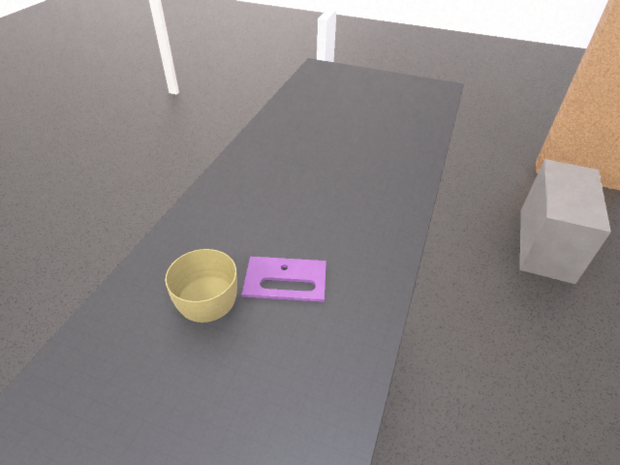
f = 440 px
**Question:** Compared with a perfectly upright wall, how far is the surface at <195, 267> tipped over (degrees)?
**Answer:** 8

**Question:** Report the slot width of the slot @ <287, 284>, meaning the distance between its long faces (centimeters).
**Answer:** 3.1

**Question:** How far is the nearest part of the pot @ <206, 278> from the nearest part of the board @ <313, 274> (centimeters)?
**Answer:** 1.1

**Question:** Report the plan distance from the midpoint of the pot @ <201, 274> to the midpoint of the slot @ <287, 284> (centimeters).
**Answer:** 16.6

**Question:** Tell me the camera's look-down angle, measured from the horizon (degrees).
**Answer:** 44

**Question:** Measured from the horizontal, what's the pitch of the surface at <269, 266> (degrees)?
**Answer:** 0

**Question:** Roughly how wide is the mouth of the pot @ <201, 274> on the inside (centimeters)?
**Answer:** 12.9

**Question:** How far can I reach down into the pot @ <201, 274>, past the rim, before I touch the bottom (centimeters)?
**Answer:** 7.4

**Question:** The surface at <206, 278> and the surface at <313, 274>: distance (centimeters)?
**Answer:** 22.6

